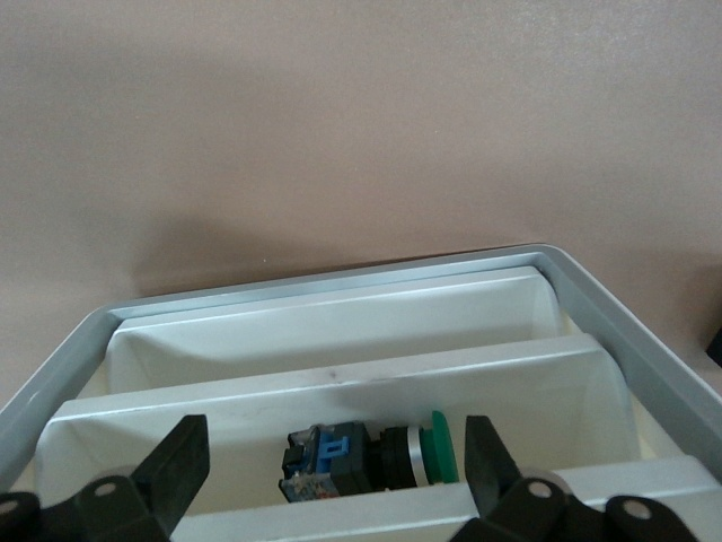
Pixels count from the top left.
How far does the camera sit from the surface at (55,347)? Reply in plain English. It's about 11.7 inches away.
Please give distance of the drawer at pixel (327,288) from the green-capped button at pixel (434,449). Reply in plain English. 4.3 inches or so.
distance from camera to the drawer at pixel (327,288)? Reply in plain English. That's 10.1 inches.
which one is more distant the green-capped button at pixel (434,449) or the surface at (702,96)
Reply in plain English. The surface at (702,96) is further.
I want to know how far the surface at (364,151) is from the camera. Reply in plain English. About 9.3 inches from the camera.
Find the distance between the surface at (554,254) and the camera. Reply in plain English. Somewhere near 9.9 inches.
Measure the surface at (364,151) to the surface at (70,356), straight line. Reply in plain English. I get 7.5 inches.
